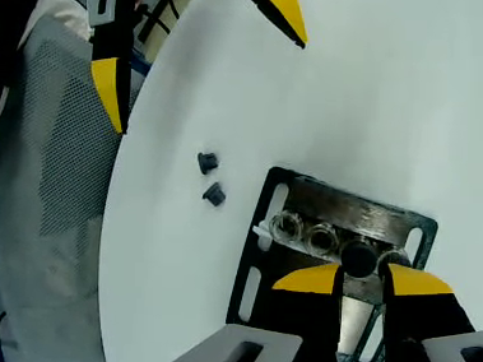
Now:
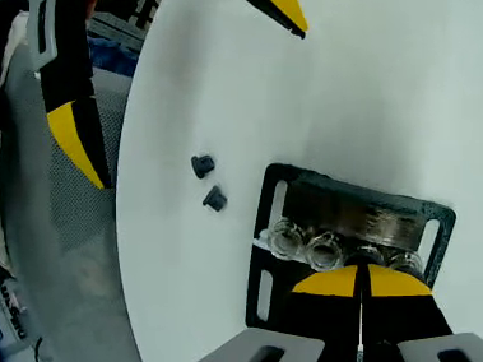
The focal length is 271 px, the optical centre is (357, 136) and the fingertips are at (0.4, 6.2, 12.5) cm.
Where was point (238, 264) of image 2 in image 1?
[228, 258]
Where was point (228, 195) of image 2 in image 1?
[227, 192]
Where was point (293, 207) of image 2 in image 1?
[294, 199]
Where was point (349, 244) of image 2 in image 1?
[344, 235]
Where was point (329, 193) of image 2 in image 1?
[327, 189]
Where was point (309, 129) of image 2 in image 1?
[306, 136]
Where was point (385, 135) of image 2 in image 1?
[377, 146]
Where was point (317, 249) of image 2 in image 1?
[316, 236]
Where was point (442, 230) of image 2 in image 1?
[425, 237]
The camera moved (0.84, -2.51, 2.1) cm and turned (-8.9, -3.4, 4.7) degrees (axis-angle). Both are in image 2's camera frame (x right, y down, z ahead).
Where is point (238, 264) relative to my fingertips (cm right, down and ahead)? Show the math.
Same point in image 1: (228, 258)
Lens distortion: noticeable, but triangulation still works here
With the camera's turn undone = (228, 258) rotated by (8.9, 3.4, -4.7) degrees = (262, 217)
Shift in y = 217 - 264 = -47 px
Pixels from centre = 217 - 136 = 81 px
Depth = (focal length * move down - pixels from centre * move ahead) / shift = (271 * (-2.51) - 81 * 2.1) / (-47) = (-680.21 - 170.1) / (-47) = -850.31 / (-47) = 18.1 cm
Right of the camera: about -9.3 cm
Down from the camera: about 10.0 cm
From the fingertips = (right, down, depth) - fingertips = (-9.3, 10.0, 18.1) - (0.4, 6.2, 12.5) = (-9.7, 3.8, 5.6) cm
Between the fingers? no
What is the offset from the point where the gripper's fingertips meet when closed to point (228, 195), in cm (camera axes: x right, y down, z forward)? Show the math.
Same point in image 1: (227, 192)
Lens distortion: noticeable, but triangulation still works here
With the camera's turn undone = (227, 192) rotated by (8.9, 3.4, -4.7) degrees = (252, 158)
Shift in y = 158 - 195 = -37 px
Pixels from centre = 158 - 136 = 22 px
Depth = (focal length * move down - pixels from centre * move ahead) / shift = (271 * (-2.51) - 22 * 2.1) / (-37) = (-680.21 - 46.2) / (-37) = -726.41 / (-37) = 19.6 cm
Right of the camera: about -10.3 cm
Down from the camera: about 4.7 cm
From the fingertips = (right, down, depth) - fingertips = (-10.3, 4.7, 19.6) - (0.4, 6.2, 12.5) = (-10.7, -1.5, 7.1) cm
Between the fingers? no
